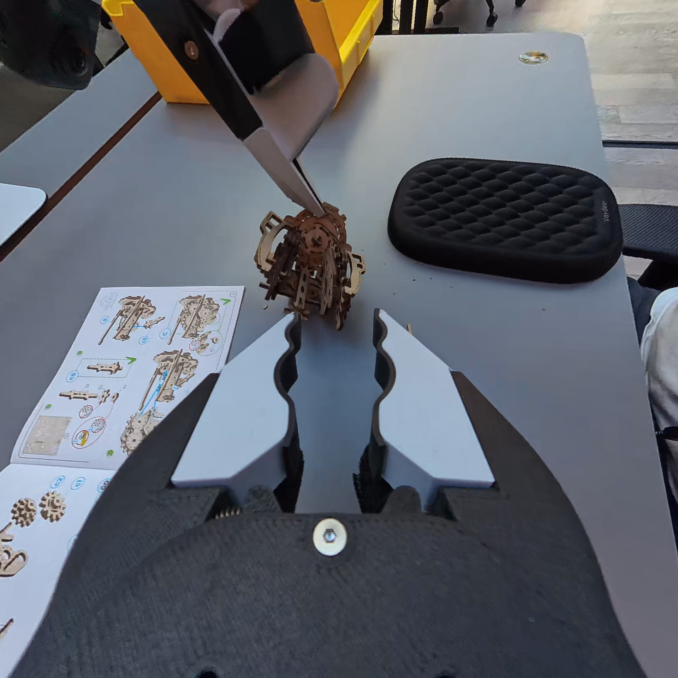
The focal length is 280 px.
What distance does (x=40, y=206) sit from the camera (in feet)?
1.088

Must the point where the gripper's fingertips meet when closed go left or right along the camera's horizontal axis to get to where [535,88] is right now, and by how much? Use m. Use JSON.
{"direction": "right", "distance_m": 0.242}

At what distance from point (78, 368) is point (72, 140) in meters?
0.383

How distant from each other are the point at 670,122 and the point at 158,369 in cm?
236.7

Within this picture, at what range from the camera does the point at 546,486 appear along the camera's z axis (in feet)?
0.201

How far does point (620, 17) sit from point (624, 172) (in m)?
1.686

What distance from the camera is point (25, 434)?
209mm

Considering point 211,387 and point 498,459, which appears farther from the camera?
point 211,387

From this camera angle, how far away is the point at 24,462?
0.201 meters

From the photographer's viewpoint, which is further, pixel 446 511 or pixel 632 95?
pixel 632 95

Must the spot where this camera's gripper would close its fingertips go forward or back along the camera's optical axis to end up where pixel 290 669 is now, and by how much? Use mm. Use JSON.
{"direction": "back", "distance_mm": 115}

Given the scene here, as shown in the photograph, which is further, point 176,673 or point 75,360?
point 75,360

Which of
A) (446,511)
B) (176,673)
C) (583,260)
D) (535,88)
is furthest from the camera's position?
(535,88)

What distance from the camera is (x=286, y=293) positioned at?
202 millimetres

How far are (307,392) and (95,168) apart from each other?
0.416 m

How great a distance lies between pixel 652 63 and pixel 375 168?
8.539ft

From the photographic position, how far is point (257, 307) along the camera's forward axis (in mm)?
243

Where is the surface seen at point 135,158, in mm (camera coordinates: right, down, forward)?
(-261, -232, 364)

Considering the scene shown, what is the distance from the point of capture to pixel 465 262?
233mm

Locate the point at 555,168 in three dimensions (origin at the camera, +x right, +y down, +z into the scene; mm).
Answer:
(195, -153, 255)

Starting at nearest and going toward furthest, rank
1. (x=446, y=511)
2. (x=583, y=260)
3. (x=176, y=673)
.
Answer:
(x=176, y=673) < (x=446, y=511) < (x=583, y=260)

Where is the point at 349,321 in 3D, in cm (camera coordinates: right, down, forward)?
(0.8, -1.4, 22.9)

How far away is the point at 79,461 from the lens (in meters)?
0.198

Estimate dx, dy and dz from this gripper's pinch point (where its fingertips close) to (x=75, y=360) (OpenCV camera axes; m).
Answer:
(-0.218, 0.032, 0.083)

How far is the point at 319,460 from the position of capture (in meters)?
0.185

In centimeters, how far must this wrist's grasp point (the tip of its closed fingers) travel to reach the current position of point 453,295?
12.3

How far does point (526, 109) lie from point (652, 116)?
75.89 inches
